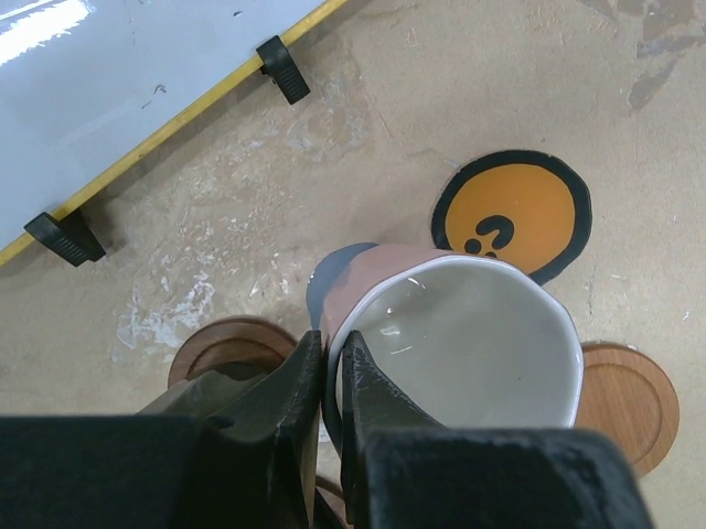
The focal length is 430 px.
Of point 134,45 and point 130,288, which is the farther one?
point 130,288

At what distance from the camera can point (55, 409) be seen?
0.268m

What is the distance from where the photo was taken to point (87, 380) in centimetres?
26.5

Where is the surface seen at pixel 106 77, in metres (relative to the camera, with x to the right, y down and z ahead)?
(-0.119, -0.090, 0.200)

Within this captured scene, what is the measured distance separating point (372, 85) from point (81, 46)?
0.143 meters

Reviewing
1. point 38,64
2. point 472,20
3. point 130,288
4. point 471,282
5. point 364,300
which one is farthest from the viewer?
point 130,288

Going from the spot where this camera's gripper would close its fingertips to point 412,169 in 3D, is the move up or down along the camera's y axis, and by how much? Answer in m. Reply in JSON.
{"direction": "up", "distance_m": 0.082}

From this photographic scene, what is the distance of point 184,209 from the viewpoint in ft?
0.829

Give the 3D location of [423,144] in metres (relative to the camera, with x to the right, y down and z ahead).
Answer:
(0.037, -0.071, 0.246)

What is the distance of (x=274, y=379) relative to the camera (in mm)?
97

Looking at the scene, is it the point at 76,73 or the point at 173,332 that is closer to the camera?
the point at 76,73

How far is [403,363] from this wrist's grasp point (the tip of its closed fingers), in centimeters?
6.4

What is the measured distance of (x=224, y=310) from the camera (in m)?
0.259

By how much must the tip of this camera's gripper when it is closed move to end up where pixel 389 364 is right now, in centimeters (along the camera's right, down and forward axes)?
(2.3, 2.1, 5.7)

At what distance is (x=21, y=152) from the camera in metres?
0.205

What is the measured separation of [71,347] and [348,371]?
0.783 ft

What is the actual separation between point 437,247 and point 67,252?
0.201m

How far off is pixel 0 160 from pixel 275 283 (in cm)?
14.6

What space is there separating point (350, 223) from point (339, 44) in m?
0.101

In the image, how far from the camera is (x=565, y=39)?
0.238 meters

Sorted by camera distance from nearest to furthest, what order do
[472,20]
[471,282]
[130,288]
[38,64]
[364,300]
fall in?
[364,300] < [471,282] < [38,64] < [472,20] < [130,288]

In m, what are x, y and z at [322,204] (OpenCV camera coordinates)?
(-0.021, -0.037, 0.251)

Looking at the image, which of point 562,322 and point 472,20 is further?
point 472,20

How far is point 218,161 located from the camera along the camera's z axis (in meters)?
0.249

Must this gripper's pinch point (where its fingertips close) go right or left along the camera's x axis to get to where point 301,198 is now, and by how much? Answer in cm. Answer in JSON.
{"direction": "left", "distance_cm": 2.5}

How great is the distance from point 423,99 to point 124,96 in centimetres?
15.5

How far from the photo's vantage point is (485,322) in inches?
6.50
